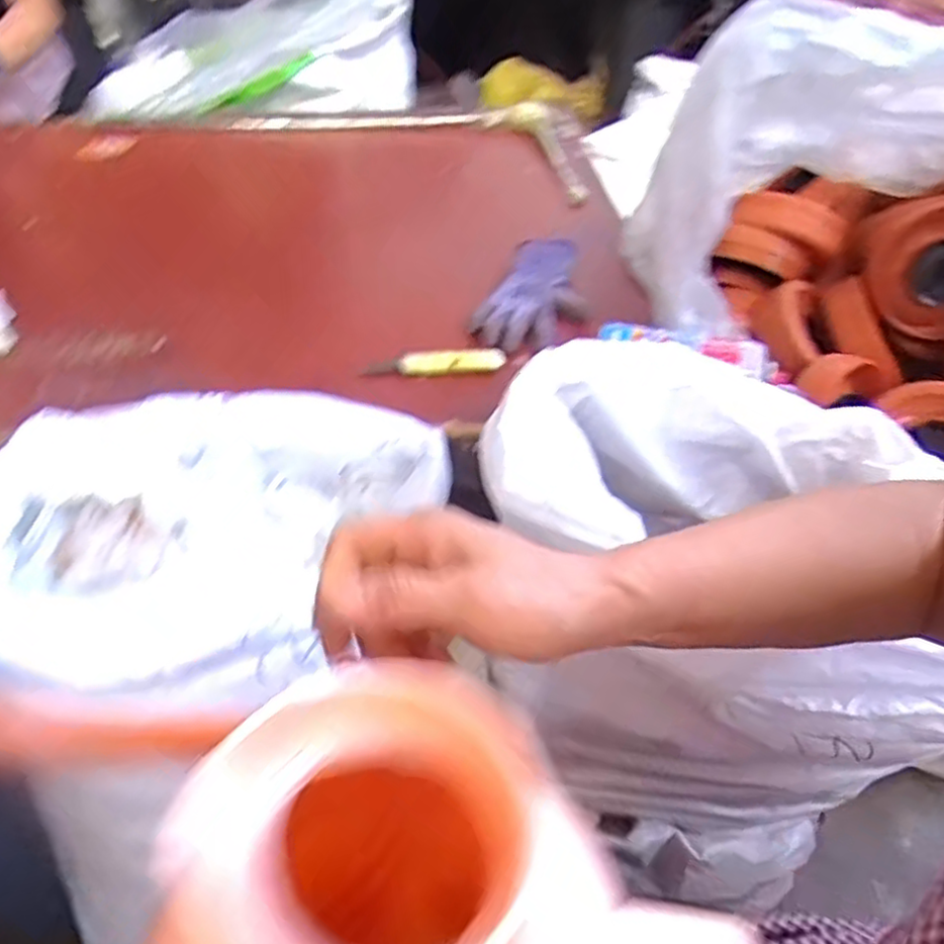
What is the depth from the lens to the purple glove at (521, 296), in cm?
79.9
